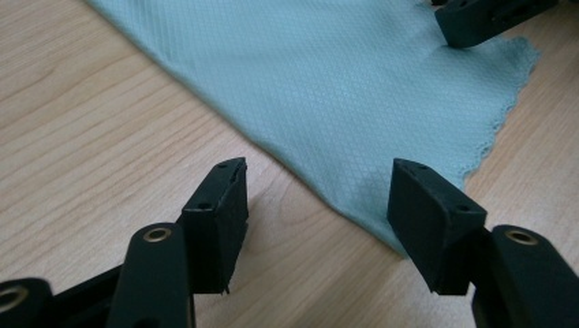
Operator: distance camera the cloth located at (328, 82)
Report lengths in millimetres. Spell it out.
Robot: one hundred thirty-six millimetres
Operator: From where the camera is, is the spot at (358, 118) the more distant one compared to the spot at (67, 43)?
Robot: no
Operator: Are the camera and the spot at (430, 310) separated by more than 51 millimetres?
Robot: yes
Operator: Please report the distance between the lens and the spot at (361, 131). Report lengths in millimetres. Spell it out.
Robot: one hundred twenty-five millimetres
